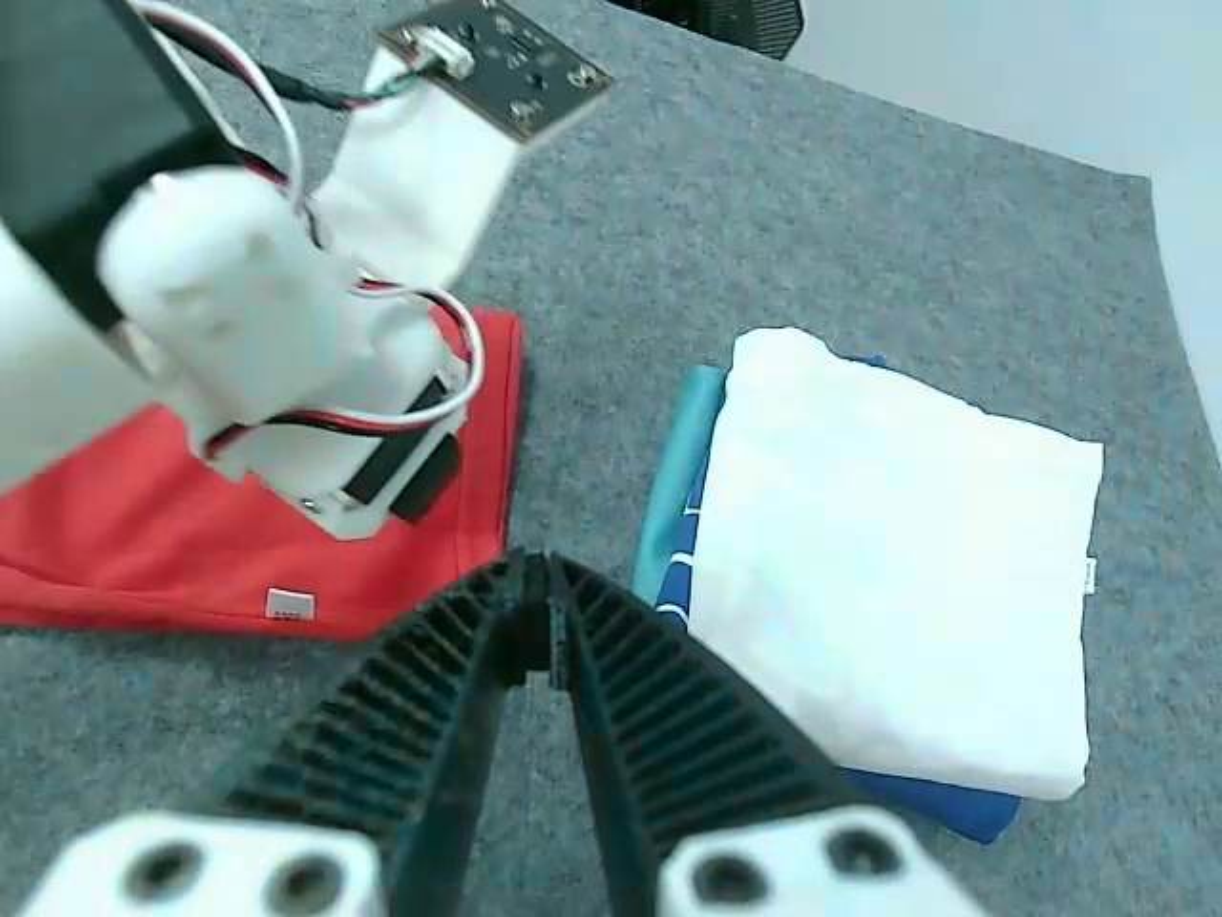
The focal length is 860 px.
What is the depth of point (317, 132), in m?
0.407
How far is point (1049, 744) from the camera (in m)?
0.306
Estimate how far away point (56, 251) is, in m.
0.124
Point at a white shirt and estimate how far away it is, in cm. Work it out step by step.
Position in the image: (898, 574)
Edges: (701, 528), (1083, 591)
Size in pixels = √((1083 - 701)² + (591 - 528)²) = 387 px
Actual size ≈ 14.7 cm
Depth = focal length · actual size / size in pixels = 860 · 14.7 / 387 = 32.7 cm
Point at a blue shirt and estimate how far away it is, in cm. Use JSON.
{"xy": [938, 801], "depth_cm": 31.7}
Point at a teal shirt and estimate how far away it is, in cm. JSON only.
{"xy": [671, 488], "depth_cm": 37.0}
